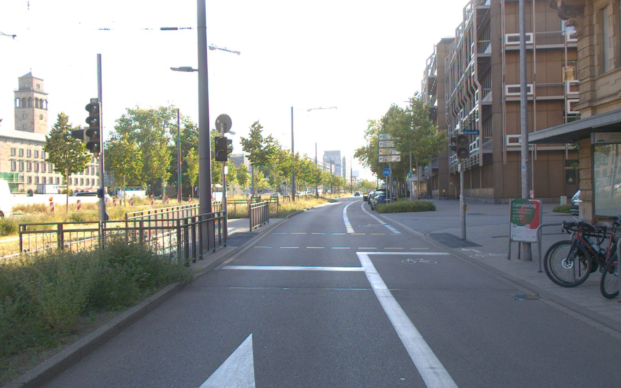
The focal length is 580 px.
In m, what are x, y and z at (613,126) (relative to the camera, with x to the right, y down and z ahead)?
(9.62, -2.03, 18.18)

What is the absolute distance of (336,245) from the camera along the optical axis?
16.2 metres

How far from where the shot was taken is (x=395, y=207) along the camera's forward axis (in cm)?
4313

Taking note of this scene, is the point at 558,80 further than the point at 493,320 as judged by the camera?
Yes

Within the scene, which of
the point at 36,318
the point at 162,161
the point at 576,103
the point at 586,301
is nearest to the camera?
the point at 36,318

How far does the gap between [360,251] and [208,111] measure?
5.32m

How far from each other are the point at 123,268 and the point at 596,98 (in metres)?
18.5

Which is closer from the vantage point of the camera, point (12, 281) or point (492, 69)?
point (12, 281)

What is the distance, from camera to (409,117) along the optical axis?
4365 cm

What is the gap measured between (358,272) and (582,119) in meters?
11.1

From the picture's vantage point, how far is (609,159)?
20729 millimetres

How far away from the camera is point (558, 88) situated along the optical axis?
48.9 metres

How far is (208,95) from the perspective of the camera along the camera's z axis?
50.7 feet

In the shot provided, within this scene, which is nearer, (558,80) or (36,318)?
(36,318)

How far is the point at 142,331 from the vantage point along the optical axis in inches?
256

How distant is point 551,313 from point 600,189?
48.8 ft

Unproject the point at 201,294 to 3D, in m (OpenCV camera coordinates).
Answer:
(-1.60, 1.41, 8.63)

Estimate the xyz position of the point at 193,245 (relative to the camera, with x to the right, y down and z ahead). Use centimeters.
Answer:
(-244, 103, 1225)

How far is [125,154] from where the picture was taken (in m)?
44.0

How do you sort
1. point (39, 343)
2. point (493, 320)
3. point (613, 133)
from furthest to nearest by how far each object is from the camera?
1. point (613, 133)
2. point (493, 320)
3. point (39, 343)

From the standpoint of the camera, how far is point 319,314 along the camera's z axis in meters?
7.24

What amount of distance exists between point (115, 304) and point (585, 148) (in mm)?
19172

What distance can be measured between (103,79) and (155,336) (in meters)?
8.86
